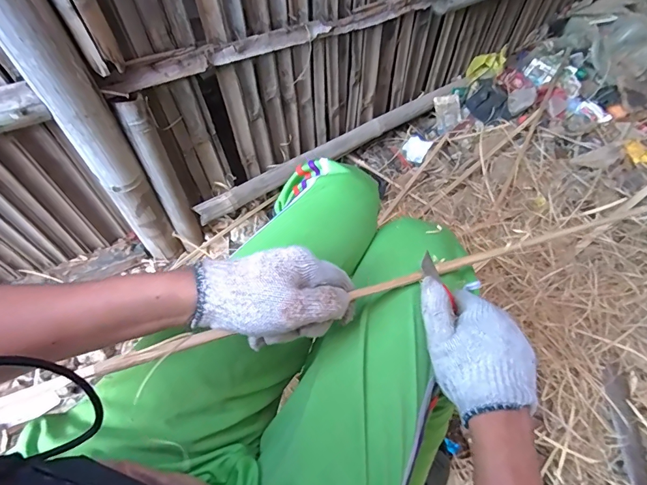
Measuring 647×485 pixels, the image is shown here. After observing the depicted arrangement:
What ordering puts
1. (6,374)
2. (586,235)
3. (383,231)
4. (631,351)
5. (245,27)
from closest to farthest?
(6,374) < (383,231) < (245,27) < (631,351) < (586,235)

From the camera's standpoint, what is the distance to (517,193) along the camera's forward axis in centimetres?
100.1

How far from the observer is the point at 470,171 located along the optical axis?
104.1 centimetres

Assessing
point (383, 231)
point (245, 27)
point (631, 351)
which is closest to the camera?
point (383, 231)

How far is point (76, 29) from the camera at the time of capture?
53.6 cm

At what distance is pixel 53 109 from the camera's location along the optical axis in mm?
597

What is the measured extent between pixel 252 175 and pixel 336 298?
645 mm

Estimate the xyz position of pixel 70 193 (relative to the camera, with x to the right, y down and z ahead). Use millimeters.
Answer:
(-491, -94, 791)

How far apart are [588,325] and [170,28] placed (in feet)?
3.032

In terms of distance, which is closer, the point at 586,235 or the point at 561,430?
the point at 561,430

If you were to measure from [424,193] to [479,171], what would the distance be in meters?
0.167

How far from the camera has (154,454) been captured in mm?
393

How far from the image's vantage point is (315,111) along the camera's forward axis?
0.921 m

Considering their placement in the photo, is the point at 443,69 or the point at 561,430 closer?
the point at 561,430

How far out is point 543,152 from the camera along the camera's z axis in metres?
1.059

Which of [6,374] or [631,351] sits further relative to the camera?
[631,351]

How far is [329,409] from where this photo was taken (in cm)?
39.6

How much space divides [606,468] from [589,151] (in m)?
0.728

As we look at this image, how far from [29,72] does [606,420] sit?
1076 mm

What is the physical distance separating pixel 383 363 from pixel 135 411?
0.817ft

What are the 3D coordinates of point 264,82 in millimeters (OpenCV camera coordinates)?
(-116, -315, 801)

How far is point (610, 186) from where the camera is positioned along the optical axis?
100.5cm

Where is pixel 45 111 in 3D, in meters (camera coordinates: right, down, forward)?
(-0.408, -0.193, 0.597)
